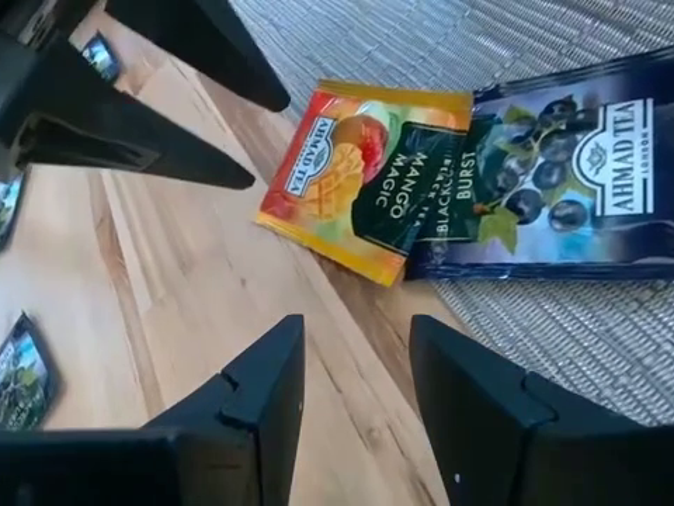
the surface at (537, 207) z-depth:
0.127 meters
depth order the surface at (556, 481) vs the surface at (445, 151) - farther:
the surface at (445, 151)
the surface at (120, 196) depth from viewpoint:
0.257 meters
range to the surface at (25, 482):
0.035 meters
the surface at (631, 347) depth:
0.108 meters
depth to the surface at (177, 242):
0.213 meters
